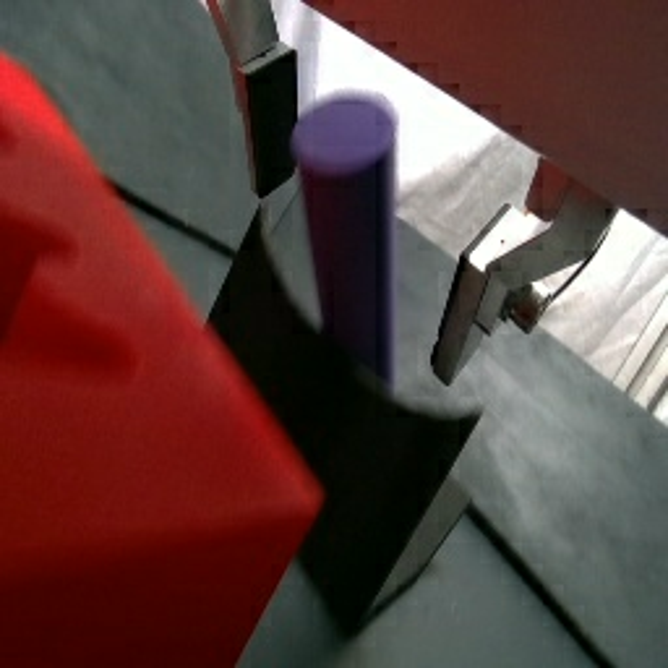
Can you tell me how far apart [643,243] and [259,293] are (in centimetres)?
53.0

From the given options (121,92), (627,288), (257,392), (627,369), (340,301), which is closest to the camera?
(340,301)

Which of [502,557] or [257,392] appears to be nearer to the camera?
[257,392]

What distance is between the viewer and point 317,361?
6.37 inches

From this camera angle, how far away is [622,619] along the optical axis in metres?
0.29

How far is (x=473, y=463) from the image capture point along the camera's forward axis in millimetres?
354

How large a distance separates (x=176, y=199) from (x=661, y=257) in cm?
55.8

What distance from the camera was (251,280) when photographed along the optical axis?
7.29 inches

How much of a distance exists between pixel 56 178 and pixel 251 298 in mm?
85

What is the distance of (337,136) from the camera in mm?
120

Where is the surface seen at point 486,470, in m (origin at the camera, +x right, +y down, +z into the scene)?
(0.138, 0.087, 0.351)

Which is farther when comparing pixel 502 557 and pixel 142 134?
pixel 142 134

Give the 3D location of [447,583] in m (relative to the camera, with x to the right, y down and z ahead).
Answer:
(0.065, 0.099, 0.218)

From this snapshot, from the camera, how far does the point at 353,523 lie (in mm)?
146

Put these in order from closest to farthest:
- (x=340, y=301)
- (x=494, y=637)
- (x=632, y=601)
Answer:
(x=340, y=301), (x=494, y=637), (x=632, y=601)

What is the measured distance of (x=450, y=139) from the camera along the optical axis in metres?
0.61

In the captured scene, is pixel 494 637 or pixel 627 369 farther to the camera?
pixel 627 369

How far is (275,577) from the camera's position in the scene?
0.07 m

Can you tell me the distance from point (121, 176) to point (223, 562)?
0.36 meters

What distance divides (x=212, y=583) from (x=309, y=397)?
0.333ft

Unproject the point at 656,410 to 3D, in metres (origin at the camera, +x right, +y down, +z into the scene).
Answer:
(0.353, 0.059, 0.432)

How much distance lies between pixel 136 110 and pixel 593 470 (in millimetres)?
473

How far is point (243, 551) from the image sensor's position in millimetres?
65
